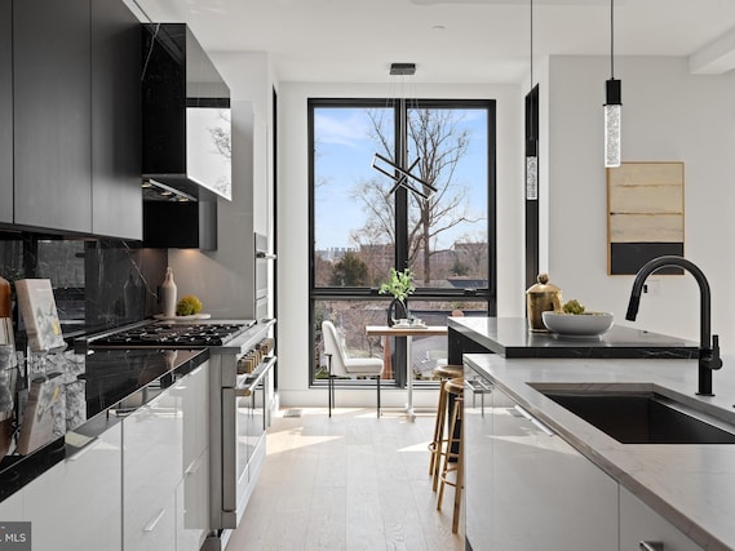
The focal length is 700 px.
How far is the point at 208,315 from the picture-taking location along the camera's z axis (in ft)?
14.2

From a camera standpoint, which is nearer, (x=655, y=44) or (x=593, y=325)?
(x=593, y=325)

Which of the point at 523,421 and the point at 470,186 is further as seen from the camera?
the point at 470,186

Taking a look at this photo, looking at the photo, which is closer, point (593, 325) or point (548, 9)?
point (593, 325)

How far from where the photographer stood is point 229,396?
311 centimetres

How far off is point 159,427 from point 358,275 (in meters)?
4.38

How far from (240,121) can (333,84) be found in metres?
2.01

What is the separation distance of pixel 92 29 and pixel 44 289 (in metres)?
0.95

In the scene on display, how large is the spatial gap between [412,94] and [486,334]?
3780 millimetres

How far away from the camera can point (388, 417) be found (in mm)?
5941

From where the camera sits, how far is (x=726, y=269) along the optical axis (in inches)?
222

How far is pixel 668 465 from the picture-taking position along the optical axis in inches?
48.5

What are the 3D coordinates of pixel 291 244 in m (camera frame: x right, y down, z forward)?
(-0.69, -0.28, 6.31)

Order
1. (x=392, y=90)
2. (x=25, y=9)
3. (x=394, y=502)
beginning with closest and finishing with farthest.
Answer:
(x=25, y=9) → (x=394, y=502) → (x=392, y=90)

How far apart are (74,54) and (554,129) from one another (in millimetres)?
4133

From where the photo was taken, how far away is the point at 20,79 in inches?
70.6

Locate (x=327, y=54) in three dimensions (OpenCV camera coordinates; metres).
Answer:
(-0.31, -1.72, 5.46)

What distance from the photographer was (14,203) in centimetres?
177

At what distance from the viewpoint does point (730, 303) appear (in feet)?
18.6

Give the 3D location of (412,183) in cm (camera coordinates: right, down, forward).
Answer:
(41, -84, 641)

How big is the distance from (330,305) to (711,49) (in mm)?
3673

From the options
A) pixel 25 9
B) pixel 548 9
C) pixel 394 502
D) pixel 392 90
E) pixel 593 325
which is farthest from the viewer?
pixel 392 90

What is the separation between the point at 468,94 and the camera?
21.0 feet
